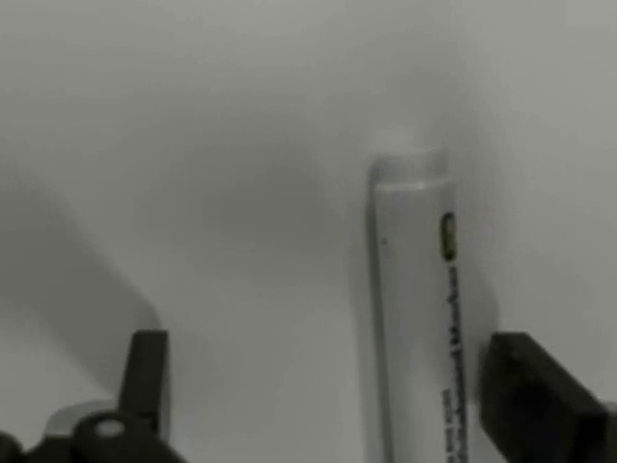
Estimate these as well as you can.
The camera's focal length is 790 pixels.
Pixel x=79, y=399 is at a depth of 165 millimeters.
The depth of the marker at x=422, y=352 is 171 millimeters.
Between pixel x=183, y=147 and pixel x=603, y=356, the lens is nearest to pixel x=183, y=147.
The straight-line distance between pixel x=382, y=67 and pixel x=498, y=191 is 36 millimeters.
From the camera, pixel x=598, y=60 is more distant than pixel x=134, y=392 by 43 millimeters.
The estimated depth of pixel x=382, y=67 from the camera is 166 millimeters.
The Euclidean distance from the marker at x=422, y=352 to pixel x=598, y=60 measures 69 millimeters.
